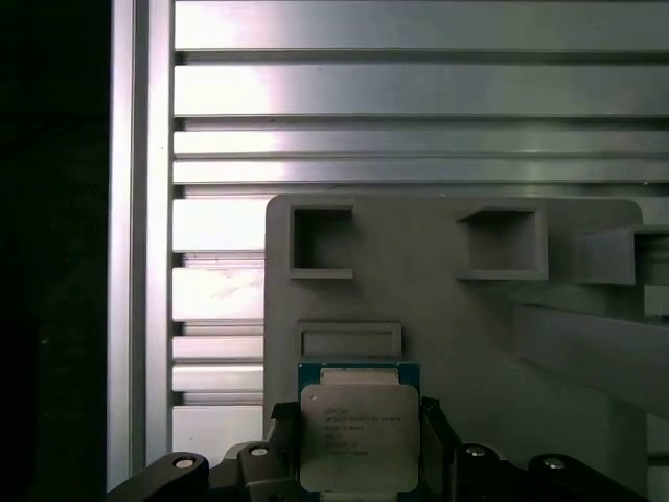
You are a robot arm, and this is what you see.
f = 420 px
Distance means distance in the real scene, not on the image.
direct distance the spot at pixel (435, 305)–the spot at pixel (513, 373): 5.9 centimetres
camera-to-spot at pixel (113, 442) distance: 23.3 centimetres
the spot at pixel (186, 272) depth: 23.9 centimetres
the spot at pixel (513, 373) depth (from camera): 23.4 centimetres
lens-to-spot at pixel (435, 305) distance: 23.4 centimetres
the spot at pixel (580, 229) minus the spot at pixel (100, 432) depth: -78.7 centimetres
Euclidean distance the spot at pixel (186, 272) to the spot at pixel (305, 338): 8.0 centimetres
